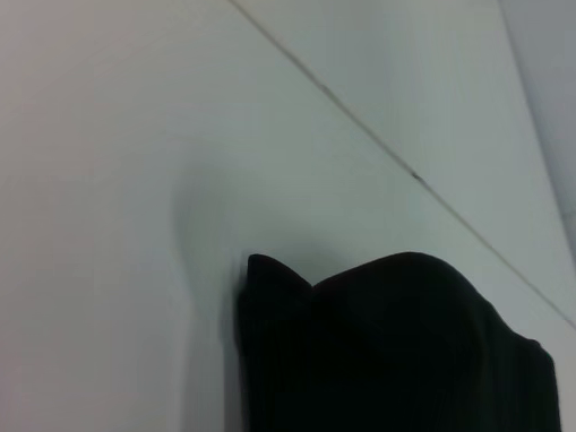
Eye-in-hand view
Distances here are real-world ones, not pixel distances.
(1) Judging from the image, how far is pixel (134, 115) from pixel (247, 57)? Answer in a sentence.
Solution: It comes to 91 mm.
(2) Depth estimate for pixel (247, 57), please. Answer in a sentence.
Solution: Its depth is about 298 mm.
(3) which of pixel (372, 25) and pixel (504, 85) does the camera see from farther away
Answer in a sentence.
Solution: Pixel (504, 85), it's more distant.
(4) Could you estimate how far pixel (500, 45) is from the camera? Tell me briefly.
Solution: Close to 845 mm.
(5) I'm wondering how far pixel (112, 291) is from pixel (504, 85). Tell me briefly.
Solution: Around 668 mm.
